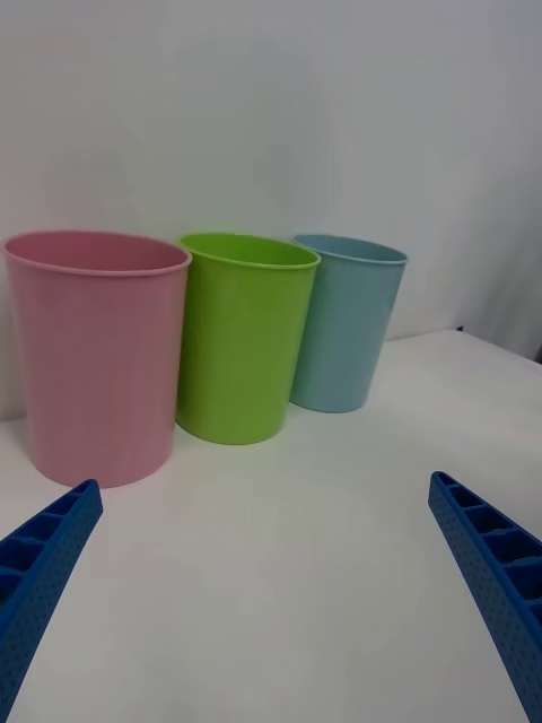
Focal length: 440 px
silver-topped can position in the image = not visible
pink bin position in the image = (x=101, y=350)
